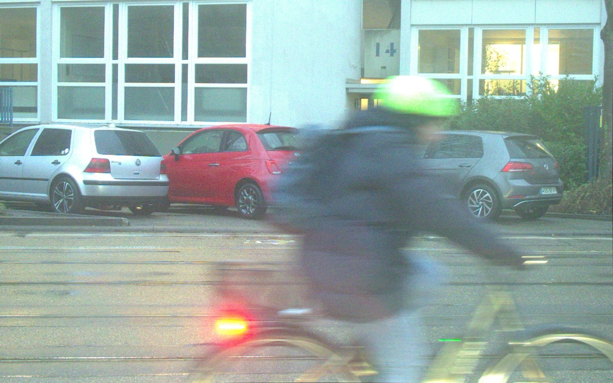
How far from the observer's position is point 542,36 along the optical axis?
2957cm

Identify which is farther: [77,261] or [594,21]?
[594,21]

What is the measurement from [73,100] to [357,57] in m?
8.36

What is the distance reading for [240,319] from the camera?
3982 mm

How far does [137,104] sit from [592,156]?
10.6 meters

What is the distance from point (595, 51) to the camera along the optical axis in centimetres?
3434

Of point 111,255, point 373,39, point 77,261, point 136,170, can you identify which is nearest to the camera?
point 77,261

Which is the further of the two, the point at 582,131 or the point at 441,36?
the point at 441,36

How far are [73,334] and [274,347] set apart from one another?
12.9ft

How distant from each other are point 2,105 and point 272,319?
24.6 m

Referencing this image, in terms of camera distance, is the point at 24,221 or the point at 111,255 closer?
the point at 111,255

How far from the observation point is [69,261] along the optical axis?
11186 mm

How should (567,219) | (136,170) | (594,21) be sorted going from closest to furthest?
(136,170), (567,219), (594,21)

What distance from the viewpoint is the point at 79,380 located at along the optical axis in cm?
637

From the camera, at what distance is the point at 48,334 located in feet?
24.5

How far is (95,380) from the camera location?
20.8ft

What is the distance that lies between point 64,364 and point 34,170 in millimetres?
10764

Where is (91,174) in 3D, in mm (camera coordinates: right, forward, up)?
(-3151, 16148, 200)

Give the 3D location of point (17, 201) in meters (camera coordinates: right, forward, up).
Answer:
(-4.60, 17.50, -0.22)

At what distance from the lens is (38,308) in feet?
27.9

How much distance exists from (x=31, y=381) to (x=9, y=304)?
2.37m

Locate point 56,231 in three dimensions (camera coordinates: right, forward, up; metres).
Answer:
(-3.36, 14.82, -0.59)

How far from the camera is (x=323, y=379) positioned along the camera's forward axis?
4.00m
